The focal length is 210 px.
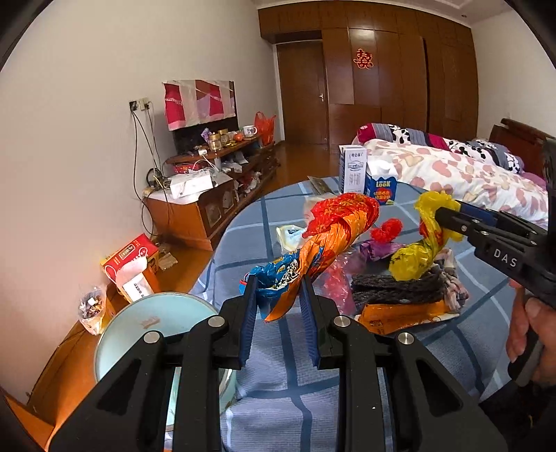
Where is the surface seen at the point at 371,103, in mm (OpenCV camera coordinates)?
(1419, -1913, 2657)

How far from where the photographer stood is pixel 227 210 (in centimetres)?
149.2

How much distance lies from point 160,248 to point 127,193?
0.467 m

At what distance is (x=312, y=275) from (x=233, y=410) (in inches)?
8.77

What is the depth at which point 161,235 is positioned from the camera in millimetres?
1398

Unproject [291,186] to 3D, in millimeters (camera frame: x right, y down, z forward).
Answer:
(34, -112, 563)

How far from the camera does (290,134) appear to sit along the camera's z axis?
12.864 feet

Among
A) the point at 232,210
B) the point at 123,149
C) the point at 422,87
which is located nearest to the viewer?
the point at 123,149

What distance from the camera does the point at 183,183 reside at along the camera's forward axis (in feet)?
3.535

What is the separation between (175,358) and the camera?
0.060 metres

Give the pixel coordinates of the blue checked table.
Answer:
(469, 330)

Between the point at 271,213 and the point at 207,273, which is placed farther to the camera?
the point at 207,273

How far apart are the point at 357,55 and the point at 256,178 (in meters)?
2.591

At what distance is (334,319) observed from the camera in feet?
0.249

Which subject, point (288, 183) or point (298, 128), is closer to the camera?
point (288, 183)

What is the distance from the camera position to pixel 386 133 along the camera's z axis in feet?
4.810

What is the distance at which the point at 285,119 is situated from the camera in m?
3.795

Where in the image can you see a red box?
[129, 257]

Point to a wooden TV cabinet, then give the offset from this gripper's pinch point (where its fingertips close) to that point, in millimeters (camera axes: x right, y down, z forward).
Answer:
(209, 205), offset (-427, -177, 1133)

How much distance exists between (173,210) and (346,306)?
4.109 ft
